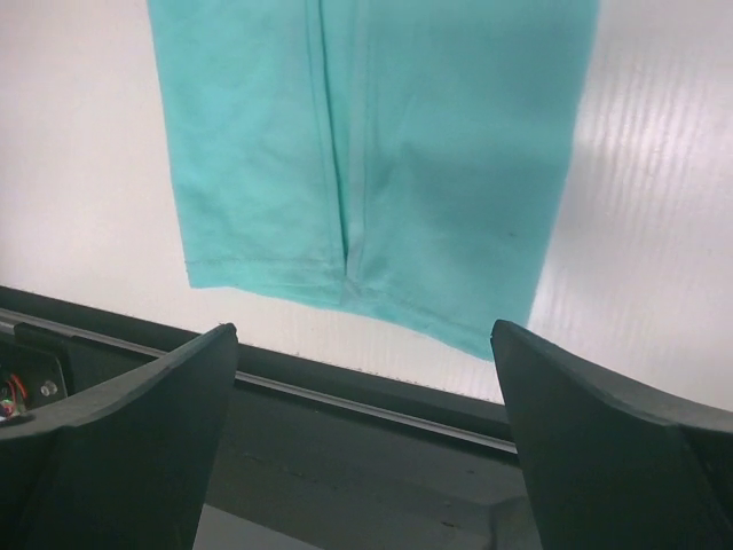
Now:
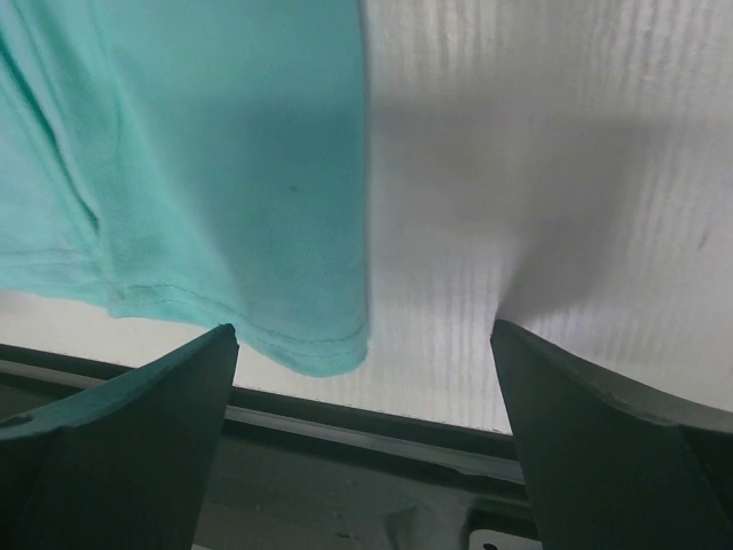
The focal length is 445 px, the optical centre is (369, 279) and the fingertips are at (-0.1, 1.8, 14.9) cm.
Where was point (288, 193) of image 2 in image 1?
[507, 237]
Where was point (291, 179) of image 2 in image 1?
[512, 228]
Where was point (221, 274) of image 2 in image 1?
[433, 287]
